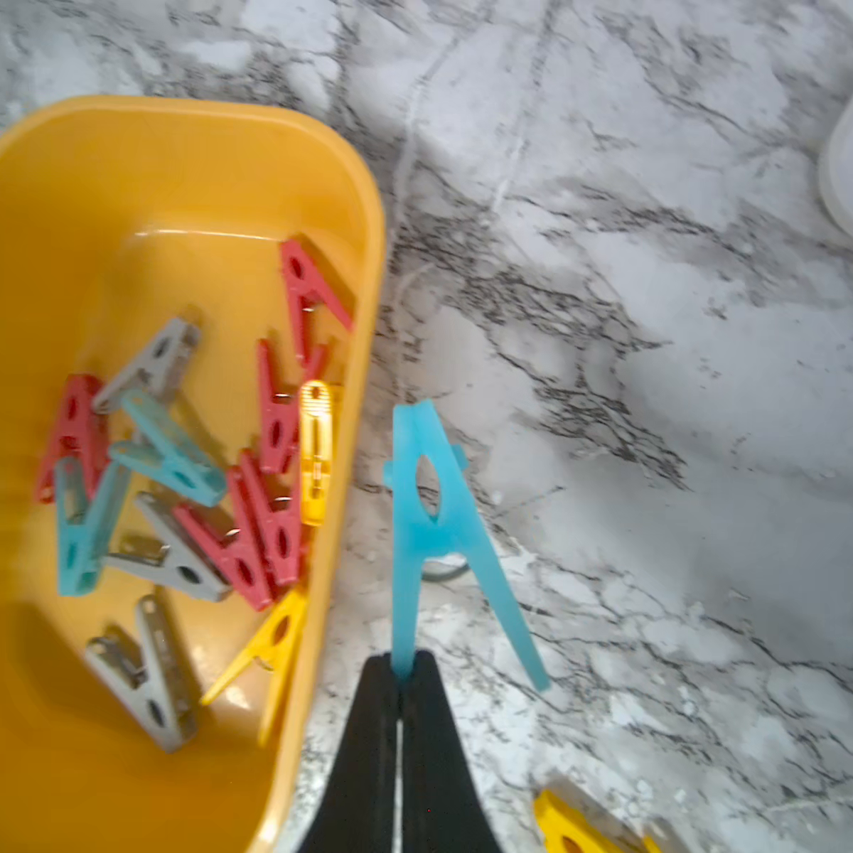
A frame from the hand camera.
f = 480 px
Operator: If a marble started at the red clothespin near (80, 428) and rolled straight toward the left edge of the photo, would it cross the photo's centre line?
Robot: No.
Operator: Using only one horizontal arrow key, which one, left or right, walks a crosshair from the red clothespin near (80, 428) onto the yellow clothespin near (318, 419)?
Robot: Right.
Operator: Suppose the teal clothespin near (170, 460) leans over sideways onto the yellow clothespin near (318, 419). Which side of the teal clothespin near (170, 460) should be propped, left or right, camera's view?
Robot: Right.
